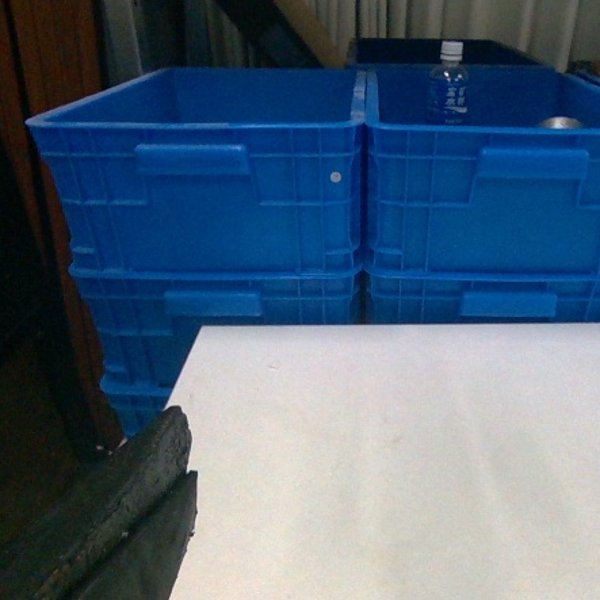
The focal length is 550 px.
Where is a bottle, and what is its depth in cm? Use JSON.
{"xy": [448, 77], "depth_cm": 79.4}
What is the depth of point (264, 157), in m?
0.511
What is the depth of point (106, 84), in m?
0.849
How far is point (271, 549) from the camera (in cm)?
36.1
